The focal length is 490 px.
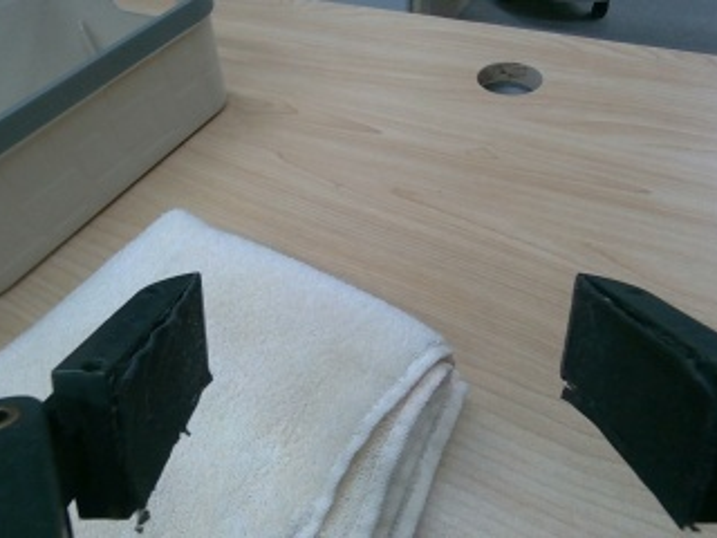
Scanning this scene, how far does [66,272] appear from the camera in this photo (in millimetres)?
284

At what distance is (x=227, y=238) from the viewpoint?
0.693 ft

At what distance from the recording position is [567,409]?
21.2 centimetres

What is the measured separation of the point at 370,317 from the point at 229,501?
0.260ft

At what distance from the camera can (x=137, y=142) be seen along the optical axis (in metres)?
0.318

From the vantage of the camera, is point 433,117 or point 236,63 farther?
point 236,63

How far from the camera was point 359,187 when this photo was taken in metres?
0.314

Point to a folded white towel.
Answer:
(294,348)

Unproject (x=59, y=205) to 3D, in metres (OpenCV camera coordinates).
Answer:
(-0.179, -0.038, 0.283)

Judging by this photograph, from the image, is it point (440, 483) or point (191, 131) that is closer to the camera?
point (440, 483)

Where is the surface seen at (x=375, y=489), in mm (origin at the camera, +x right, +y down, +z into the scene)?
(5, 71, 157)

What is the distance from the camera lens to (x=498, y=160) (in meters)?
0.321

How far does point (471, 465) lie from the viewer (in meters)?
0.199

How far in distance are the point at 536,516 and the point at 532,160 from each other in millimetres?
216

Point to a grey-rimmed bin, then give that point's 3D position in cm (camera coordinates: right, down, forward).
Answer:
(48, 169), at (-17.5, -5.6, 26.7)

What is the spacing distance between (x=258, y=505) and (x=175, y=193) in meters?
0.228

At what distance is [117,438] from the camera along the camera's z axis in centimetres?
6.3

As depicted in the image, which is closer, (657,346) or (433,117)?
(657,346)

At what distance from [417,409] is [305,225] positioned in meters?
0.158
